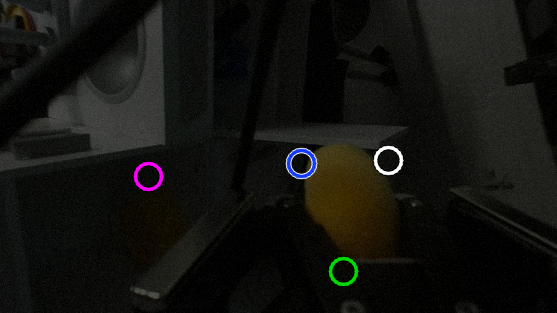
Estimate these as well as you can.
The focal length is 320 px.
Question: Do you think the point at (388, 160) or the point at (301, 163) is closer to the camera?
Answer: The point at (301, 163).

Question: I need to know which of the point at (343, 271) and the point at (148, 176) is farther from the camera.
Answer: The point at (148, 176).

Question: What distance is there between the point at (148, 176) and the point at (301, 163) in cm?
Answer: 30.3 centimetres.

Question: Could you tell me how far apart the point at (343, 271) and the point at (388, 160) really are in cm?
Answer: 116.6 centimetres.

